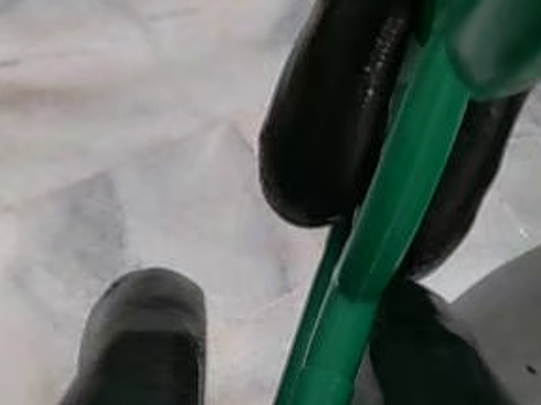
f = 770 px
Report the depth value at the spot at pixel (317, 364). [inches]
The depth is 3.1 in.

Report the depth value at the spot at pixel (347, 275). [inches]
The depth is 3.2 in.

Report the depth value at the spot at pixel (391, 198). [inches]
The depth is 3.0 in.

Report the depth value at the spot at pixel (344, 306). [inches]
The depth is 3.2 in.

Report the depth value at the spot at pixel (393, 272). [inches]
The depth is 3.2 in.

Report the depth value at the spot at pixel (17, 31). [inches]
The depth is 39.9 in.

